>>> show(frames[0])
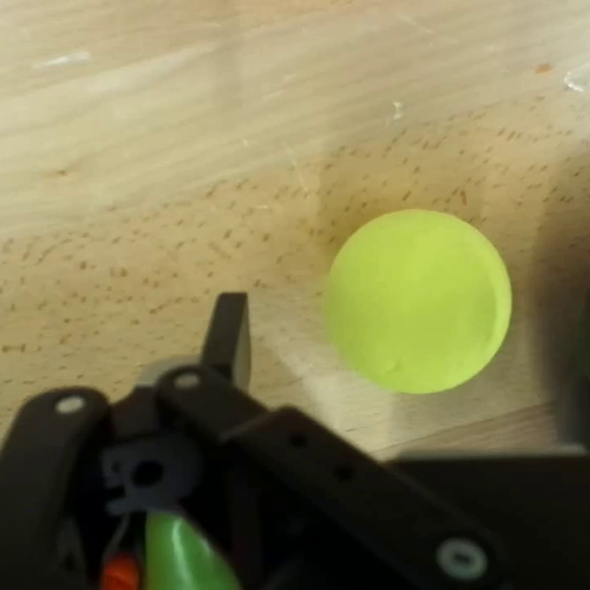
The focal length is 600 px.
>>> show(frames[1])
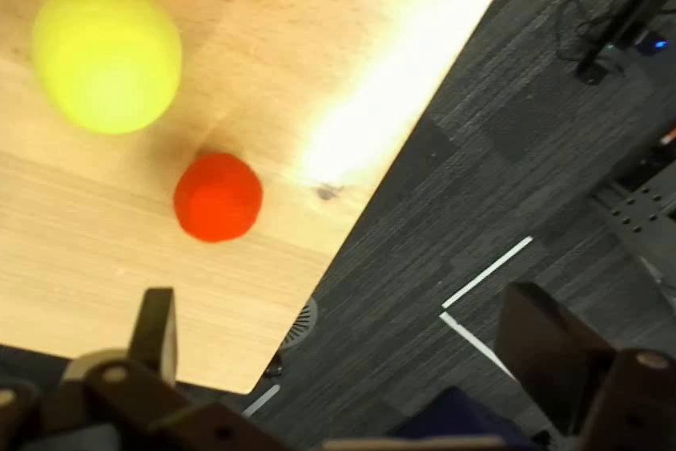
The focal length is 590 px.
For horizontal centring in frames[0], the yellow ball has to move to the left.
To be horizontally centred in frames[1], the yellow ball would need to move right.
